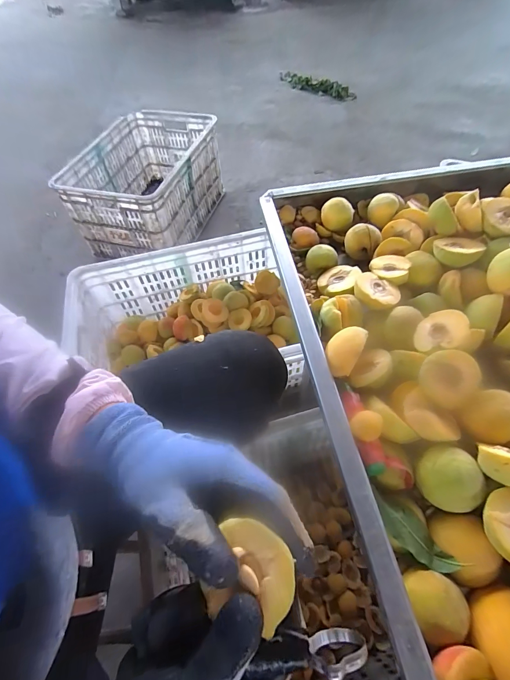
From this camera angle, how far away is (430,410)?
342 millimetres

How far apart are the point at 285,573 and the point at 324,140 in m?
1.887

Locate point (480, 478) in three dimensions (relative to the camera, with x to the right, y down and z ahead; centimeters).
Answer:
(20.6, 12.6, 30.1)

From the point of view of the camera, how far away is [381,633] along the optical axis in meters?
0.567

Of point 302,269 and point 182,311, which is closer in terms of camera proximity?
point 302,269

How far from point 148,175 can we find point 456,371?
1497 millimetres

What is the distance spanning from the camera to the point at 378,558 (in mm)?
271

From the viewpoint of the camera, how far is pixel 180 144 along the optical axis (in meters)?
1.324

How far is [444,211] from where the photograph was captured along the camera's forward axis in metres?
0.497

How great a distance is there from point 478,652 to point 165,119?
5.172 feet

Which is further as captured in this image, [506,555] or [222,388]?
[222,388]

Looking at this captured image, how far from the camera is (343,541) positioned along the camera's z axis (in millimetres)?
663

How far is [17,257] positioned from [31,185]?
1.129 feet

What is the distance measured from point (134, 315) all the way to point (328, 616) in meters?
0.805

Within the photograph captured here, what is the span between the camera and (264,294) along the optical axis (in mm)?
903

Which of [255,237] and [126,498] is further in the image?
[255,237]

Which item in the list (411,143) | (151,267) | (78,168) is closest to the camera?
(151,267)

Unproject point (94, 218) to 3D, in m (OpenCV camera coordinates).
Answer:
(-0.518, -0.393, 1.062)

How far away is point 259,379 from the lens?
0.460 m

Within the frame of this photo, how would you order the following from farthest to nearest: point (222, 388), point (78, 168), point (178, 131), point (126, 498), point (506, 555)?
point (178, 131), point (78, 168), point (222, 388), point (506, 555), point (126, 498)

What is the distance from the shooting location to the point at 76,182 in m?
1.095

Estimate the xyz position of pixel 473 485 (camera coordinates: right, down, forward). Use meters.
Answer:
(0.198, 0.131, 0.298)

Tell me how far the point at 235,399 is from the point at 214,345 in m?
0.089
